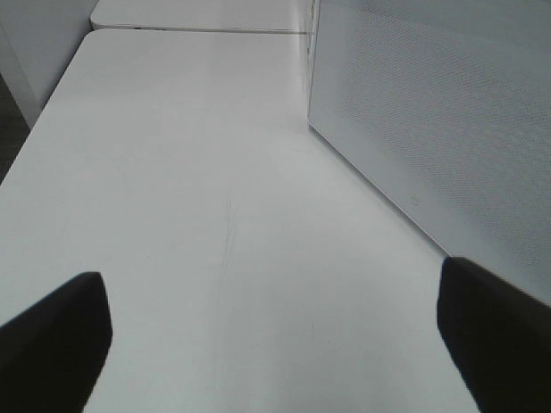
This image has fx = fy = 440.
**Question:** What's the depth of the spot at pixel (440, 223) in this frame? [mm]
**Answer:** About 424mm.

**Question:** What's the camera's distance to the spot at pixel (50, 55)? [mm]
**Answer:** About 601mm.

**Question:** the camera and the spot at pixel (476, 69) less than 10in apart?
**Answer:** No.

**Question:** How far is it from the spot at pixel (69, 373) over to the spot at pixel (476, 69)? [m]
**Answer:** About 0.320m.

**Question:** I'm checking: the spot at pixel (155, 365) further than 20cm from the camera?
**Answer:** Yes.

